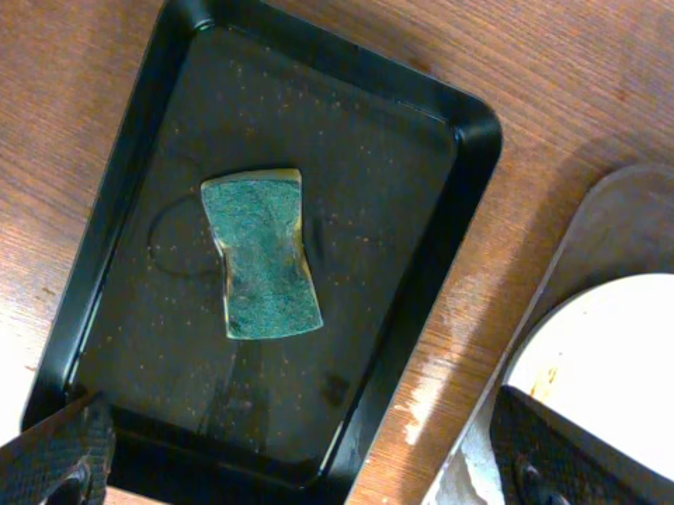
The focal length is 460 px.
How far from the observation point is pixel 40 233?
0.26 meters

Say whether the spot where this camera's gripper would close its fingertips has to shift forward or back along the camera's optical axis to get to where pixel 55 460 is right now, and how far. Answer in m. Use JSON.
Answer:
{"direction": "back", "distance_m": 0.025}

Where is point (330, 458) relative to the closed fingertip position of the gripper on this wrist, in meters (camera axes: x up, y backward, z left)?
(-0.102, -0.206, -0.003)

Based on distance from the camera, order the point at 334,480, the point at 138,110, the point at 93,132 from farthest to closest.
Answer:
1. the point at 334,480
2. the point at 93,132
3. the point at 138,110

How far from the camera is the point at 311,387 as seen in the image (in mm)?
293

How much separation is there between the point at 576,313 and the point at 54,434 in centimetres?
31.1

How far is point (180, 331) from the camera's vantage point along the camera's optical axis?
277 millimetres

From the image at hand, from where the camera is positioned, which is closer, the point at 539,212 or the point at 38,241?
the point at 38,241

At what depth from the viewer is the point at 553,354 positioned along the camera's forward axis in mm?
311

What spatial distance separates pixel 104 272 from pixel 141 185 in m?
0.06

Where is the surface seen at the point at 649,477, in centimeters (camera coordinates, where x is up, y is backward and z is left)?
(-3.1, -6.5, -4.3)

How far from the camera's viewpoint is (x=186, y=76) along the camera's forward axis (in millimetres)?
257

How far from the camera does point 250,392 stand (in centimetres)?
28.8

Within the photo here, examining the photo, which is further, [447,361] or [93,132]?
[447,361]

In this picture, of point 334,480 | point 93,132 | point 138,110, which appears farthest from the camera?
point 334,480

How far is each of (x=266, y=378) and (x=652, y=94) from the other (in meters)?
0.30

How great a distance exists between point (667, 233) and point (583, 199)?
2.51 inches

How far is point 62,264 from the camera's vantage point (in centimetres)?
26.6

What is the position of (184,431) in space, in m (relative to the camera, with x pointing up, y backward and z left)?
(-0.115, -0.286, 0.098)

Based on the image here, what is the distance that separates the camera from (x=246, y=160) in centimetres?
26.9

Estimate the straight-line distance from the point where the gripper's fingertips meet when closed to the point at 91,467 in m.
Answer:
0.04

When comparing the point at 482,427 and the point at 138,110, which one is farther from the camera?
the point at 482,427

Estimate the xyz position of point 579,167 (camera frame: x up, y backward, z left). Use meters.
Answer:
(0.054, -0.298, -0.153)

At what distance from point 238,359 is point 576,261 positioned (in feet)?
0.74

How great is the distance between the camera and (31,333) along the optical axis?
10.57 inches

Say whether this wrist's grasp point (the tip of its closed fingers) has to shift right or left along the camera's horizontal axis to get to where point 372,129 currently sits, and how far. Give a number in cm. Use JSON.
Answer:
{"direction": "right", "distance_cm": 2.8}
